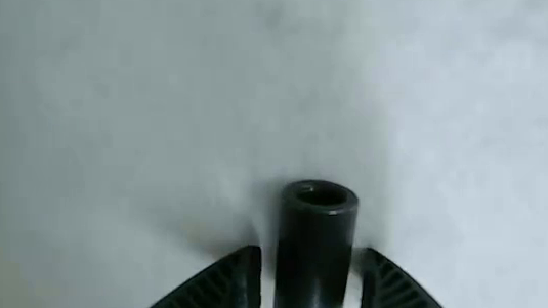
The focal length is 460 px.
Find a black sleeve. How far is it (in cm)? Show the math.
Position in the image: (315, 259)
Opposite edges: (276, 255), (350, 261)
Span in the image = √((350 - 276)² + (261 - 255)²) = 74 px
Actual span ≈ 2.0 cm
Depth = focal length × actual span / span in the image = 460 × 2.0 / 74 = 12.4 cm
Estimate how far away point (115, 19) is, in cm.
11.5
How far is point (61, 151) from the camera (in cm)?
13.1
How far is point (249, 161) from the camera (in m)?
0.13
